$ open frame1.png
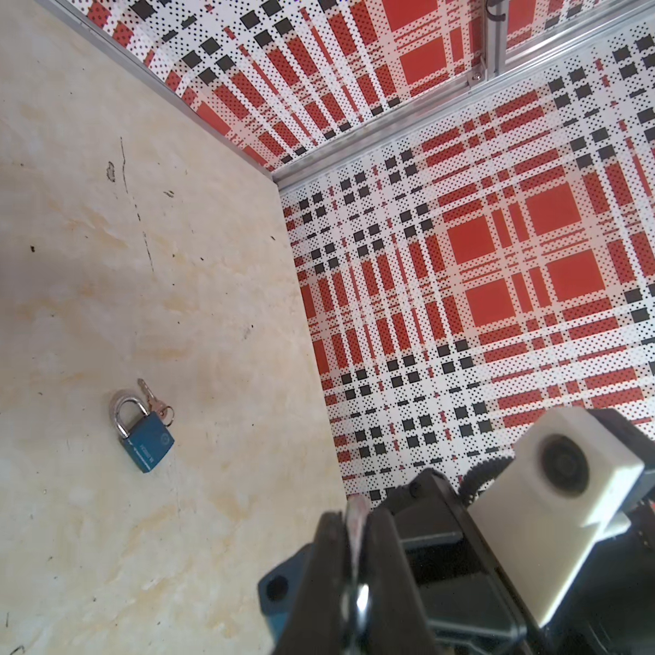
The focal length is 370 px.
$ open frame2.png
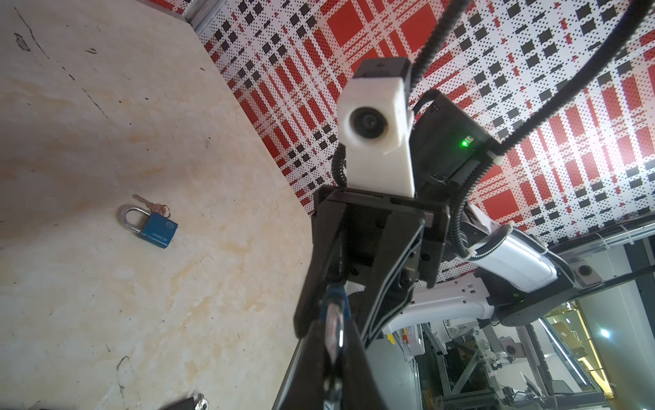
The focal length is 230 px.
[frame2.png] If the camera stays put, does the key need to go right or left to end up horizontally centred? right
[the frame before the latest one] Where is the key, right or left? left
